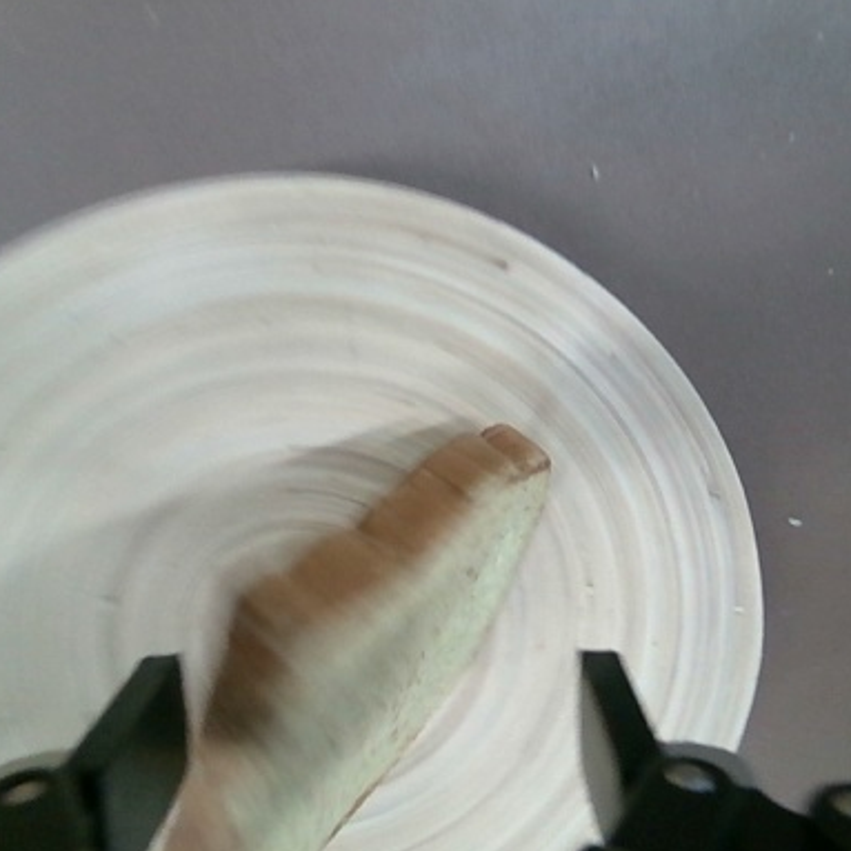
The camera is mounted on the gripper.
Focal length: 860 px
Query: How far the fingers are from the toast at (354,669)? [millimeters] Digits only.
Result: 6
